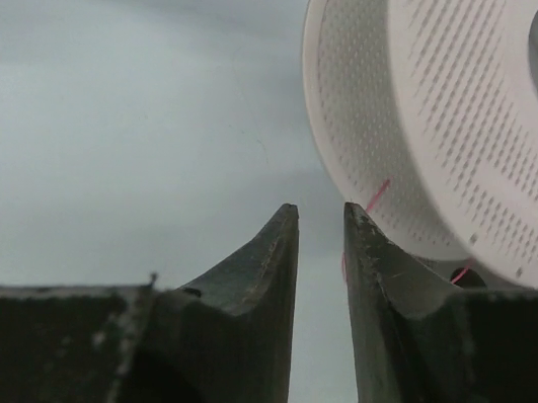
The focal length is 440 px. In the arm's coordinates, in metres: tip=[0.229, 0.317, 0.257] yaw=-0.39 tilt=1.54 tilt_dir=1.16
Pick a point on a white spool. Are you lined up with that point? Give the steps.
White spool: pixel (492, 86)
Where the gripper would land if lowered straight down: (160, 359)
Error right in the image ≈ 0.050 m
Error up in the image ≈ 0.045 m
Image right, in the arm's axes = (cos(yaw), sin(yaw)) = (cos(-0.39), sin(-0.39)) = (0.925, -0.380)
Image up, in the arm's axes = (-sin(yaw), cos(yaw)) = (0.380, 0.925)
Move = error right × image right + error up × image up = 0.050 × (0.925, -0.380) + 0.045 × (0.380, 0.925) = (0.063, 0.023) m
Goal = tip + move = (0.229, 0.317) + (0.063, 0.023) = (0.292, 0.340) m
Distance to move = √(0.063² + 0.023²) = 0.067 m
Lined up (within 0.02 m)? 0.067 ≥ 0.02, so no
